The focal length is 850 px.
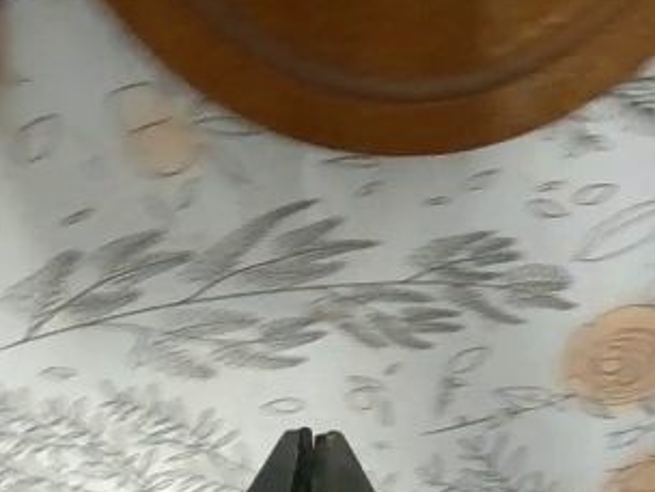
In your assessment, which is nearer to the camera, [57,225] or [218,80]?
[218,80]

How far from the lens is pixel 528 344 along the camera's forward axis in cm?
17.4

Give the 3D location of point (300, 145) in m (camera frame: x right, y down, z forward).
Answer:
(-0.005, -0.017, 0.151)

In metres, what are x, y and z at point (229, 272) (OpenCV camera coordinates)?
(-0.019, 0.005, 0.162)

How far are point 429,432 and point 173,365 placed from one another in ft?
0.190

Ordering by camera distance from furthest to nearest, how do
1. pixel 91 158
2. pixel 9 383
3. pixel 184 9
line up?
1. pixel 9 383
2. pixel 91 158
3. pixel 184 9

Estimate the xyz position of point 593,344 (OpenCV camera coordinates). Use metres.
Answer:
(0.055, 0.021, 0.174)

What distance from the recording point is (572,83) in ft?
0.446

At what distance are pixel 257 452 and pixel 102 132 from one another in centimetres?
7.8

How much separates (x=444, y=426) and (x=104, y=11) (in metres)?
0.108

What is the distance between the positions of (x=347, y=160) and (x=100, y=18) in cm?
4.7

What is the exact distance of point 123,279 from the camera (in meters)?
0.161

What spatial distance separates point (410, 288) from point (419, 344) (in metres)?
0.014

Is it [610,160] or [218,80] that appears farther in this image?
[610,160]

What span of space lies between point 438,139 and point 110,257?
2.54 inches

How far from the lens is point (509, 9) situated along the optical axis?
0.132 meters

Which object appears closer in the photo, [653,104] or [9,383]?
[653,104]

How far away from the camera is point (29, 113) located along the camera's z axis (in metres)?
0.145

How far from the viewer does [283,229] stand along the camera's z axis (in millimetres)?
158

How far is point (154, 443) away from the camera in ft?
0.593

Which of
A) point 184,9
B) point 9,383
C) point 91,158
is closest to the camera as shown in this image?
point 184,9

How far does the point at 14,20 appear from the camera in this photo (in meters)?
0.138

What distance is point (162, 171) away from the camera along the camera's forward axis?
0.151 meters
